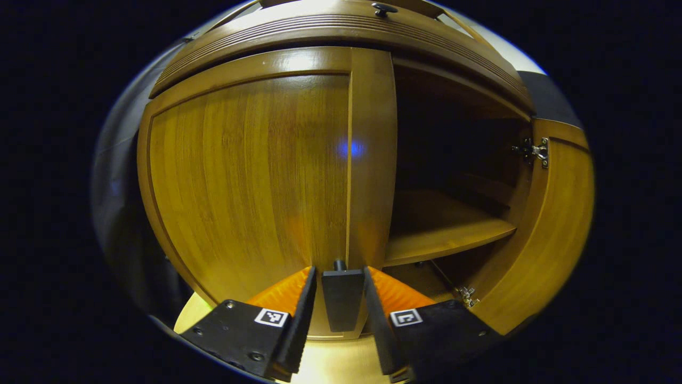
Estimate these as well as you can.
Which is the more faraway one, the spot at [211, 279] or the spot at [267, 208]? spot at [211, 279]
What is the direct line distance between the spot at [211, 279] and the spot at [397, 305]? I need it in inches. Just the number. 8.3
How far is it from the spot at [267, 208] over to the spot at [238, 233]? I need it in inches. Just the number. 1.6
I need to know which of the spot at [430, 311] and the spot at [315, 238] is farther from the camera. spot at [315, 238]
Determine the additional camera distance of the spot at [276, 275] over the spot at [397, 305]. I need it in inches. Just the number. 2.5
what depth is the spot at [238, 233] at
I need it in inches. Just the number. 4.7
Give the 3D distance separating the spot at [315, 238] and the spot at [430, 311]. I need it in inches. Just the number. 3.9
